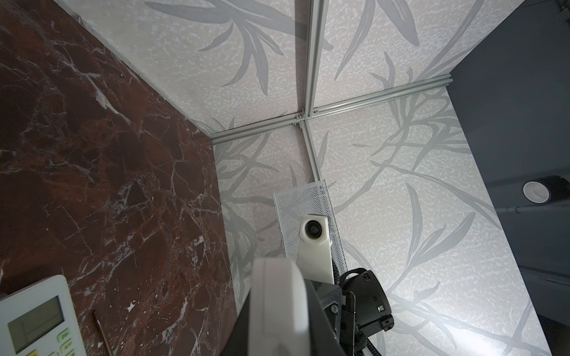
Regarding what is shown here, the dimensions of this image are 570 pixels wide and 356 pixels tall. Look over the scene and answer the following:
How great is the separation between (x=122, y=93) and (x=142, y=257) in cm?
26.9

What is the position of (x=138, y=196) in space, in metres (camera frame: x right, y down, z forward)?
(-0.248, 0.030, 0.341)

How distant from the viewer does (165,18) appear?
36.3 cm

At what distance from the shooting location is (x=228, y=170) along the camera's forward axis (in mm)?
790

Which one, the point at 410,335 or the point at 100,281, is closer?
the point at 100,281

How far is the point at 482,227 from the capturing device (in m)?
0.689

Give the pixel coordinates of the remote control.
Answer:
(278, 307)

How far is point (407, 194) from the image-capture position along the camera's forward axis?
731mm

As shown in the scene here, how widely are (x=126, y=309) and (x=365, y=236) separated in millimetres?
675

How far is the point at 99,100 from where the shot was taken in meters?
0.304

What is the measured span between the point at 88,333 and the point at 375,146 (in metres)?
0.838

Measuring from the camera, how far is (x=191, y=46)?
0.426 metres

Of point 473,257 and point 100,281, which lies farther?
point 473,257

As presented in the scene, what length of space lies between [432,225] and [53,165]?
940 millimetres

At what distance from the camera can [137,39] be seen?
38.1 cm

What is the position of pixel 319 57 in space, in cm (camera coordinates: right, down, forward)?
(8.6, -27.2, 48.6)

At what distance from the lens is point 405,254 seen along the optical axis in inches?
27.44

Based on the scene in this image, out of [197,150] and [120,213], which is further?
[197,150]
